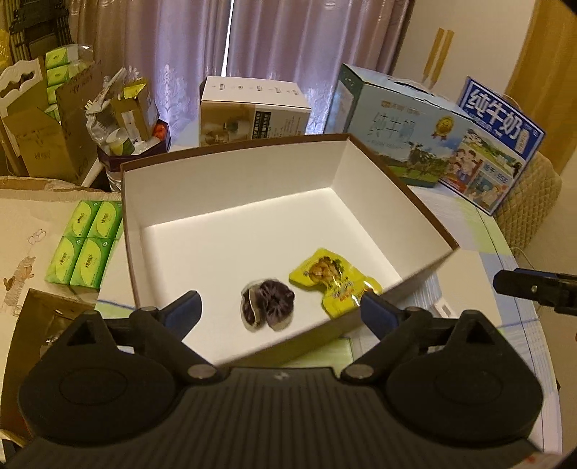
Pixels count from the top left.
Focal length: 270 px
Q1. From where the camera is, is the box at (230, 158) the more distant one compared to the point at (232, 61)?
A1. No.

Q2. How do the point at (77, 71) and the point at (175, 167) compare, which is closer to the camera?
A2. The point at (175, 167).

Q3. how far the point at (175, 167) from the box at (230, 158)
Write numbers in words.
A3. Seventy-five millimetres.

